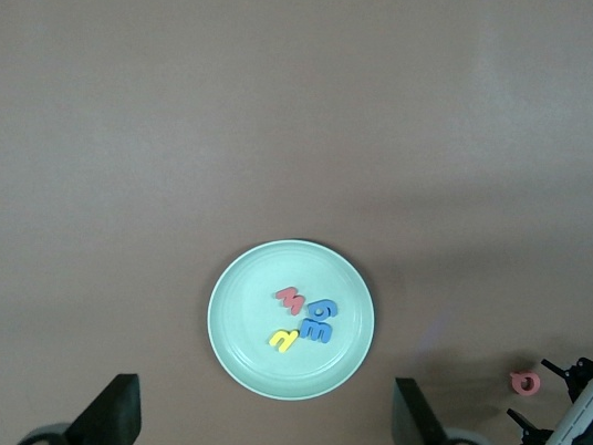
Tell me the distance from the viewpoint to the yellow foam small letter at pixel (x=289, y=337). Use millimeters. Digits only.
533
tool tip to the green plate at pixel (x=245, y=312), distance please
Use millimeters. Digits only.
374
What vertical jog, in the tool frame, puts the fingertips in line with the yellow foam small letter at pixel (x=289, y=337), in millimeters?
down: 94
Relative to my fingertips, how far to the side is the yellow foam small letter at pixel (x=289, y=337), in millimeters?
right: 3
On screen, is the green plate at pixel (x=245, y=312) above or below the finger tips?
above
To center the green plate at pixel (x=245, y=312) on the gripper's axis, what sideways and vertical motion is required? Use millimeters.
left: 52 / down: 64
